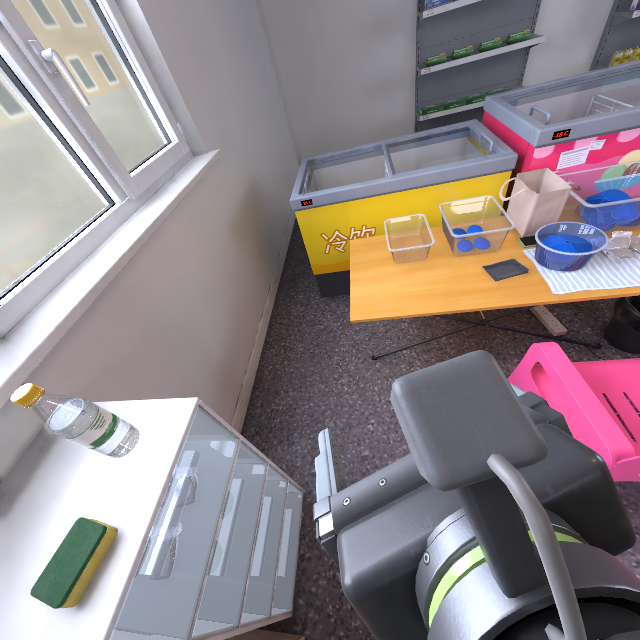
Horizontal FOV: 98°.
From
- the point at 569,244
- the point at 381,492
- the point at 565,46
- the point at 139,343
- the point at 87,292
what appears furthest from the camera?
the point at 565,46

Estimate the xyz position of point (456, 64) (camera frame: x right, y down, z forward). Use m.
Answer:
(1.218, -2.280, 2.484)

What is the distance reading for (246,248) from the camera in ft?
5.904

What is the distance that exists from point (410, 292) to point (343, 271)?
694 mm

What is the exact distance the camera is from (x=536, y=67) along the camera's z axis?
2.683 meters

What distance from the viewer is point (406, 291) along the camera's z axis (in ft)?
3.875

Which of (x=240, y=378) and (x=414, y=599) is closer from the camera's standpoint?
(x=414, y=599)

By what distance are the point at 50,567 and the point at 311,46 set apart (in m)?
3.776

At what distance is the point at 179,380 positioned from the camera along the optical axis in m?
1.099

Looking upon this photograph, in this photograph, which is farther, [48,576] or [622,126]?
[622,126]

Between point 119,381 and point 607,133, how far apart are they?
201.7 centimetres

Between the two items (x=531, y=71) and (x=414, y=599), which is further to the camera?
(x=531, y=71)

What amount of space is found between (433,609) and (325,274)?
177.9 centimetres

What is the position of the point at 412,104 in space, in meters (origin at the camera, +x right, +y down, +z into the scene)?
(0.982, -2.289, 2.957)

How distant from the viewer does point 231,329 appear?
4.986 ft

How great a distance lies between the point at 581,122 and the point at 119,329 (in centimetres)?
185.3

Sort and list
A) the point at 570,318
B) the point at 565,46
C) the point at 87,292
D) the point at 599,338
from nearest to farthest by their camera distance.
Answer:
the point at 87,292
the point at 599,338
the point at 570,318
the point at 565,46

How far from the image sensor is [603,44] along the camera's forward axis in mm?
2499

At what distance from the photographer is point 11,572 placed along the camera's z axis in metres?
0.453

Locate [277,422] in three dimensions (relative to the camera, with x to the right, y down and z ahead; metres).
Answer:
(-0.225, 0.543, 1.475)

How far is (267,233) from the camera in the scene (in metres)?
2.191

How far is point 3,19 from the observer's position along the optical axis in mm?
713

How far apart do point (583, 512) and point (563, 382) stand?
99.5cm
